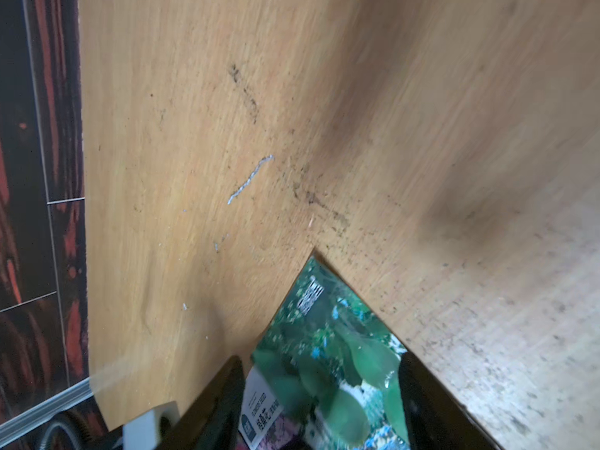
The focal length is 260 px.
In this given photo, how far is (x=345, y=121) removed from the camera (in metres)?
0.138

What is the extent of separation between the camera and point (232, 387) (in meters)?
0.088

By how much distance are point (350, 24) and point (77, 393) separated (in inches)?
45.56

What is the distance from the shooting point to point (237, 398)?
0.096 m

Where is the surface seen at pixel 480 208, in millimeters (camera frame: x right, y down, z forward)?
(78, -7, 107)

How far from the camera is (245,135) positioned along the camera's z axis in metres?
0.189

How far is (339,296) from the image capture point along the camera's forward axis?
0.529 ft

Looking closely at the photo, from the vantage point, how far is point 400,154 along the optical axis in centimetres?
12.4

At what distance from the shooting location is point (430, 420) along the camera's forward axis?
0.199ft

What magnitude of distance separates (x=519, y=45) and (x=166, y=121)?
26.6 cm

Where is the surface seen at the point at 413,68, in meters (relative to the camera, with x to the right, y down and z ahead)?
(0.051, -0.066, 0.113)

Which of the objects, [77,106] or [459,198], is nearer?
[459,198]

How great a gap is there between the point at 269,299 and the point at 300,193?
87 millimetres

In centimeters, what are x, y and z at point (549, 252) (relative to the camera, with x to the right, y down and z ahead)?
(9.7, 1.0, 9.5)

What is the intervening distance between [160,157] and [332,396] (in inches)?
10.21

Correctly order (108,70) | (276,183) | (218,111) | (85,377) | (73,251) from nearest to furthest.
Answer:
(276,183) < (218,111) < (108,70) < (73,251) < (85,377)

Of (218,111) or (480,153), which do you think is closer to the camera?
(480,153)

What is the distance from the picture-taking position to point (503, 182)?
0.100 m

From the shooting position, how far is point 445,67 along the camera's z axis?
0.345 ft

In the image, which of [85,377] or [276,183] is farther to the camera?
[85,377]

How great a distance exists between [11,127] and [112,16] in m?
0.249

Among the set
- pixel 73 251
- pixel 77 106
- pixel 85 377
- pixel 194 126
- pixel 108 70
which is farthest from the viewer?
pixel 85 377
